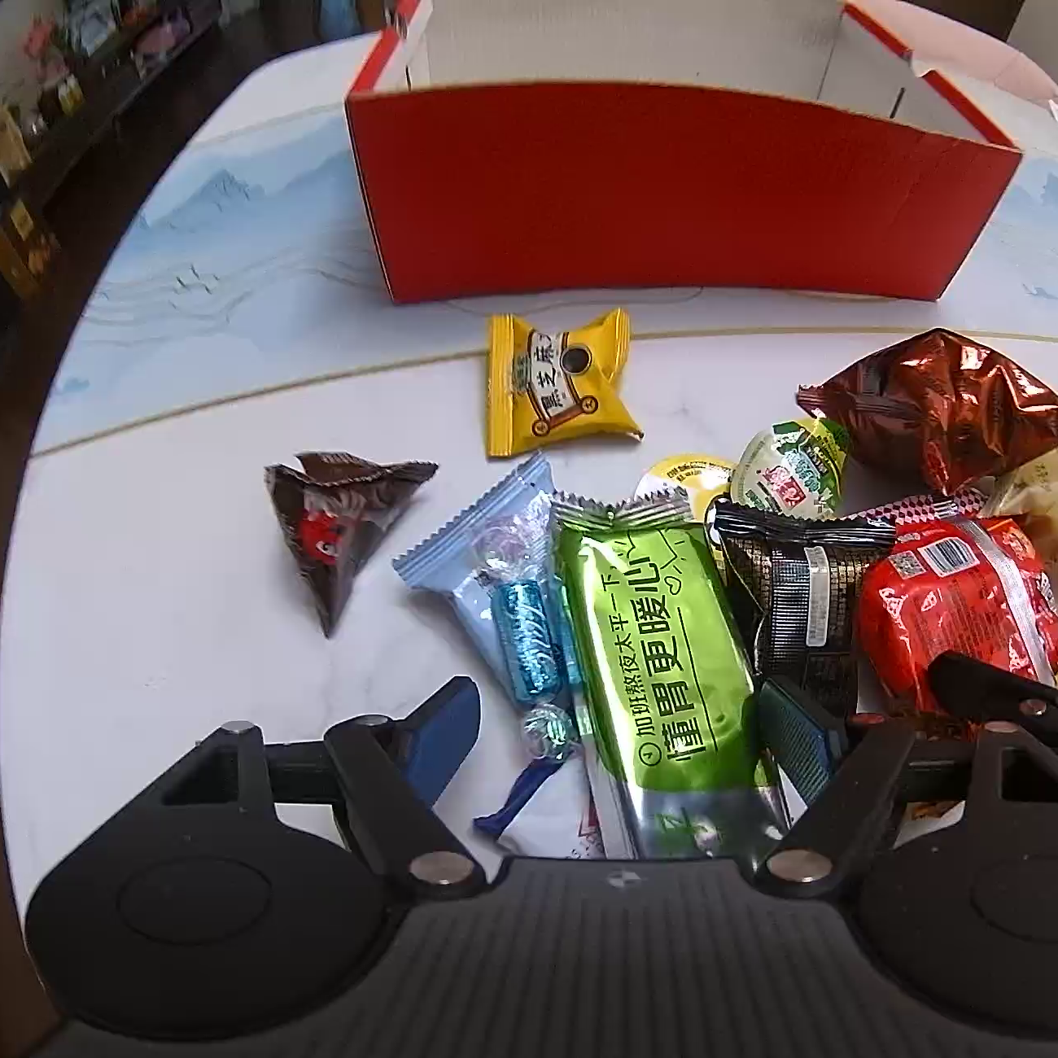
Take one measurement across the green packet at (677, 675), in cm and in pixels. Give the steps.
Actual size ≈ 4.5 cm
Opposite edges: (579, 695), (746, 661)
Apparent size = √((746 - 579)² + (695 - 661)²) = 170 px
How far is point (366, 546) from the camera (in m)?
0.191
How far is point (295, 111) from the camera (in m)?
0.329
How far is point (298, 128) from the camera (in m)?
0.316
